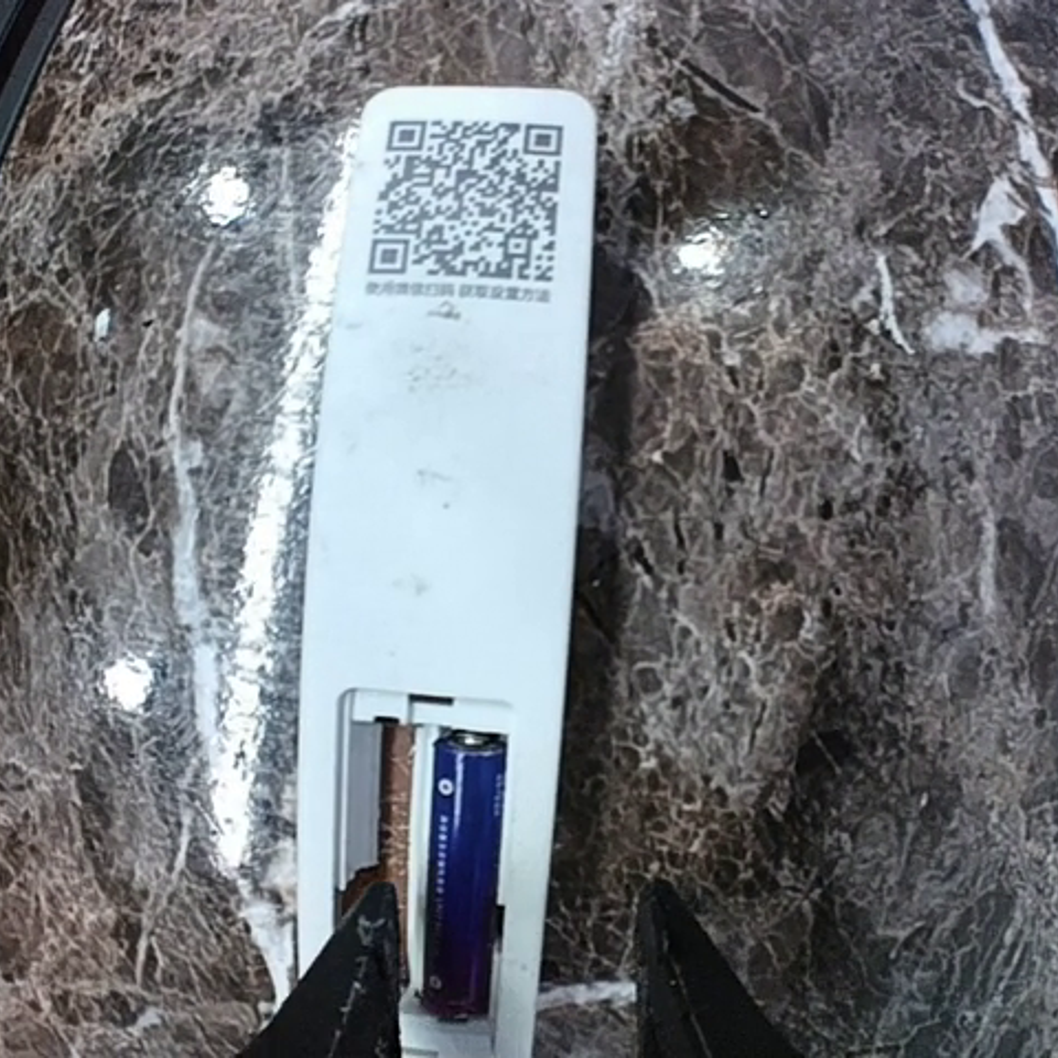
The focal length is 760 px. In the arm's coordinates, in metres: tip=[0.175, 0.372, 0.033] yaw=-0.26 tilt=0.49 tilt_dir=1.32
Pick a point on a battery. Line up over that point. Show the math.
Battery: pixel (470, 761)
Spot straight below the gripper: (518, 908)
Error right in the image: about -0.006 m
Error up in the image: about 0.021 m
Image right, in the arm's axes = (cos(yaw), sin(yaw)) = (cos(-0.26), sin(-0.26)) = (0.966, -0.257)
Image up, in the arm's axes = (-sin(yaw), cos(yaw)) = (0.257, 0.966)
Move = error right * image right + error up * image up = -0.006 * (0.966, -0.257) + 0.021 * (0.257, 0.966) = (0.000, 0.022) m
Target = tip + move = (0.175, 0.372) + (0.000, 0.022) = (0.175, 0.394) m
Distance to move = sqrt(0.000^2 + 0.022^2) = 0.022 m
Lined up to begin with (within 0.02 m)? 0.022 >= 0.02, so no
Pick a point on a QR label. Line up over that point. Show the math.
QR label: pixel (470, 199)
Spot straight below the gripper: (518, 908)
Error right in the image: about -0.005 m
Error up in the image: about 0.097 m
Image right, in the arm's axes = (cos(yaw), sin(yaw)) = (cos(-0.26), sin(-0.26)) = (0.966, -0.257)
Image up, in the arm's axes = (-sin(yaw), cos(yaw)) = (0.257, 0.966)
Move = error right * image right + error up * image up = -0.005 * (0.966, -0.257) + 0.097 * (0.257, 0.966) = (0.020, 0.095) m
Target = tip + move = (0.175, 0.372) + (0.020, 0.095) = (0.195, 0.467) m
Distance to move = sqrt(0.020^2 + 0.095^2) = 0.097 m
Lined up to begin with (within 0.02 m)? 0.097 >= 0.02, so no
